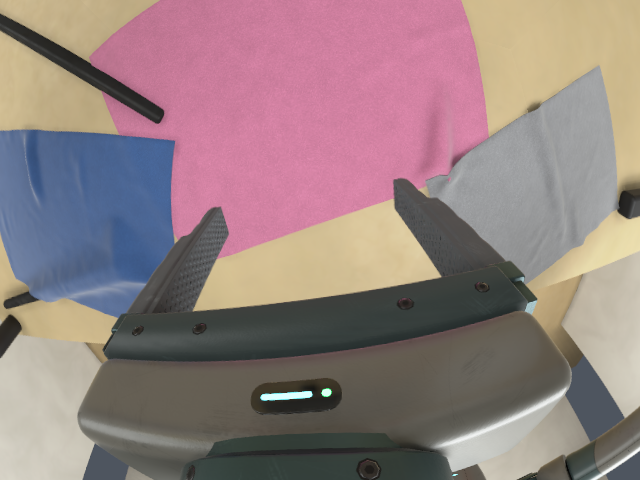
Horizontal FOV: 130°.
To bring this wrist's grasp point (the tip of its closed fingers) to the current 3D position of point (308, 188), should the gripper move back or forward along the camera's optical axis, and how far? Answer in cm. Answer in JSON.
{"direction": "forward", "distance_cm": 15.9}

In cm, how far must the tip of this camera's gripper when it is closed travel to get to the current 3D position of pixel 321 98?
17.9

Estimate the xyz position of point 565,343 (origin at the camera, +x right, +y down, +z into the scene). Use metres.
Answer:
(2.446, 1.031, 1.922)

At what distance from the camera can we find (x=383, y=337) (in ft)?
0.208

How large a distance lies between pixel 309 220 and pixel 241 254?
0.383 ft

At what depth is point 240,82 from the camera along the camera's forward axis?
294mm

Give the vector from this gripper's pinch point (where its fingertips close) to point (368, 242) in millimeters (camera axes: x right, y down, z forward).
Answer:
(80, 29, 205)

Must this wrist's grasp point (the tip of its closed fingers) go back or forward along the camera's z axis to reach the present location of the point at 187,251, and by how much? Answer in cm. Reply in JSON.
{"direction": "back", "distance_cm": 6.3}

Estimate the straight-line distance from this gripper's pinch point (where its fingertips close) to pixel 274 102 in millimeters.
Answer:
181

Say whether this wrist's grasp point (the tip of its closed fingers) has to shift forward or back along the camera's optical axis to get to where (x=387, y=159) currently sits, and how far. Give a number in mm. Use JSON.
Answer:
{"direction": "forward", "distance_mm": 144}

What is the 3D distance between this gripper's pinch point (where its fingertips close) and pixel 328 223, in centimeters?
18.8

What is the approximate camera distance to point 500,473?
1256 mm

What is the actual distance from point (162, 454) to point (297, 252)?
0.374 m

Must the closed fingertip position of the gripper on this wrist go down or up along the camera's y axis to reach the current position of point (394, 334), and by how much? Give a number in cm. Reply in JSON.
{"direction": "down", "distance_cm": 4.8}

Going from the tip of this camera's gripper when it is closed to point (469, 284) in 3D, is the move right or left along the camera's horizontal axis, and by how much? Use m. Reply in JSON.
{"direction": "right", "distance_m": 0.052}

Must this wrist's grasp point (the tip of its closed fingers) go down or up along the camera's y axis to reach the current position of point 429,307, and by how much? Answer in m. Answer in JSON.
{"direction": "down", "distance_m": 0.043}

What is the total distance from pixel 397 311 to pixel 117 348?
8.5cm

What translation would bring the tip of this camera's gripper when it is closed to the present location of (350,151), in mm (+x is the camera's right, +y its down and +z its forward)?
(47, -87, 138)

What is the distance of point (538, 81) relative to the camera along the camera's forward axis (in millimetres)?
288

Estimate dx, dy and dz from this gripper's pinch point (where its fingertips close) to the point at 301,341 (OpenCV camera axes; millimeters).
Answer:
(4, 50, -140)
